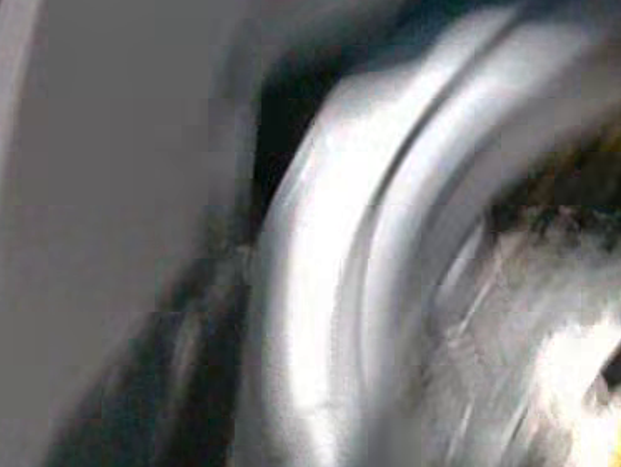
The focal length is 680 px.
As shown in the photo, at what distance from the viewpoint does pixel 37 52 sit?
0.166 metres

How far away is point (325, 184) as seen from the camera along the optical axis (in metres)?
0.306

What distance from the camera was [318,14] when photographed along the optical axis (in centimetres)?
28.3

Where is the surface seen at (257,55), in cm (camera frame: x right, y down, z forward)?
(-2.0, -6.7, 26.5)

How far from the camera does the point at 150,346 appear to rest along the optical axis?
79 millimetres

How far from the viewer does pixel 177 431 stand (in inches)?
2.81

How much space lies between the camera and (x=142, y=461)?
0.066m

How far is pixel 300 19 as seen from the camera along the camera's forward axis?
0.905 ft

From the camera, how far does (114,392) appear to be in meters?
0.074

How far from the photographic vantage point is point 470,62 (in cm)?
31.4
